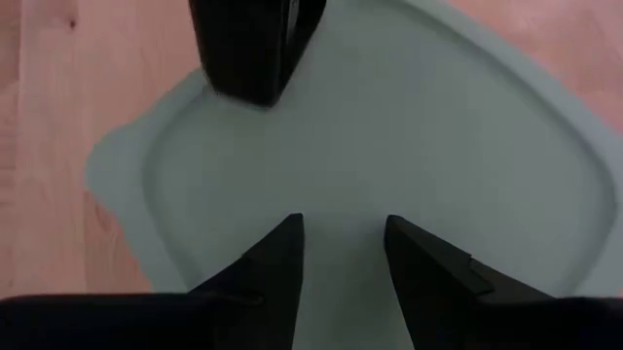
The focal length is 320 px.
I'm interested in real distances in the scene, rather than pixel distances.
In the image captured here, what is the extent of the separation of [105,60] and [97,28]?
0.093ft

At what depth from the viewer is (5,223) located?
18.3 cm

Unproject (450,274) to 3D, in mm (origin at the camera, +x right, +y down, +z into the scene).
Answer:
(28, 21, 65)

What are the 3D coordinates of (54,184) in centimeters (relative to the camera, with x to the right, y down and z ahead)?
(-15.7, 0.5, 18.8)

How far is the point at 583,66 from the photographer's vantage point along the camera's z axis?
19.4 cm

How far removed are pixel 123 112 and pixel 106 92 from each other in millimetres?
20

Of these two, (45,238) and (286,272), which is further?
(45,238)

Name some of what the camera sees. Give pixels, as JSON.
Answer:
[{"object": "matt pale-green lid", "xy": [409, 146]}]

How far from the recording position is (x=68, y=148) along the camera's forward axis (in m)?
0.194

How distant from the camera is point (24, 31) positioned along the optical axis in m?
0.220

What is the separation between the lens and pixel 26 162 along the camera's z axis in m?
0.193

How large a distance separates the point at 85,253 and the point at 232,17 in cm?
16.9

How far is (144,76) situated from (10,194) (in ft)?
0.349

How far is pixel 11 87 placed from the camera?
0.208m

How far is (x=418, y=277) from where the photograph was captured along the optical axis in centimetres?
7.9

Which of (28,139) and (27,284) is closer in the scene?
(27,284)

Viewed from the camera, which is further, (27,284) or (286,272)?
(27,284)

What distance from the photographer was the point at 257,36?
0.080 m
